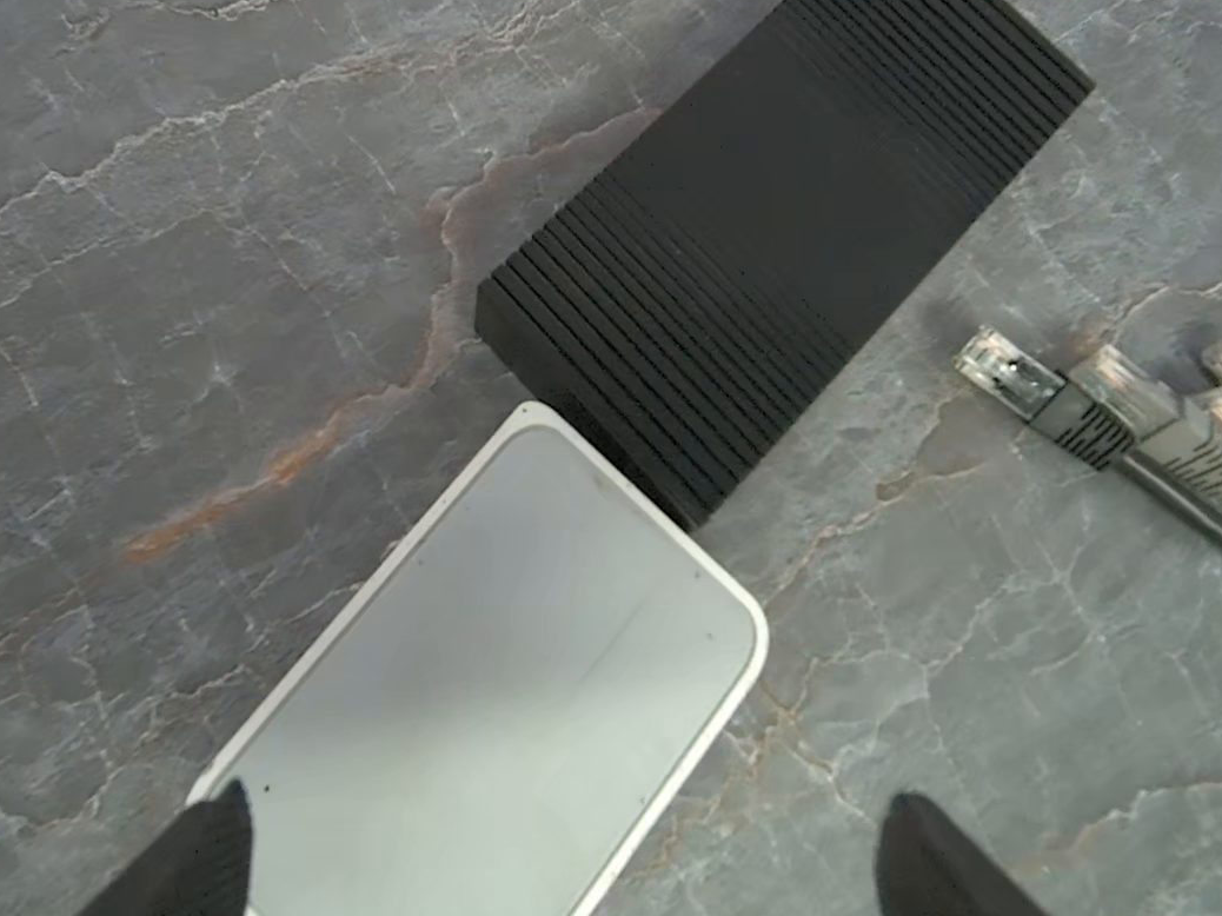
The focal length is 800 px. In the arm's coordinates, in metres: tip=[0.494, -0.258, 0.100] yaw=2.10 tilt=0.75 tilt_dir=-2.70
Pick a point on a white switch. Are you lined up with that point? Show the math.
White switch: at (477, 679)
Where the gripper would land if lowered straight down: (515, 775)
Error right in the image ≈ -0.008 m
Error up in the image ≈ 0.016 m
Image right, in the arm's axes = (cos(yaw), sin(yaw)) = (cos(2.10), sin(2.10)) = (-0.505, 0.863)
Image up, in the arm's axes = (-sin(yaw), cos(yaw)) = (-0.863, -0.505)
Move = error right * image right + error up * image up = -0.008 * (-0.505, 0.863) + 0.016 * (-0.863, -0.505) = (-0.010, -0.015) m
New position = tip + move = (0.494, -0.258) + (-0.010, -0.015) = (0.484, -0.273) m
Length of the move = sqrt((-0.010)^2 + (-0.015)^2) = 0.018 m
Lined up (within 0.02 m)? 0.018 < 0.02, so yes
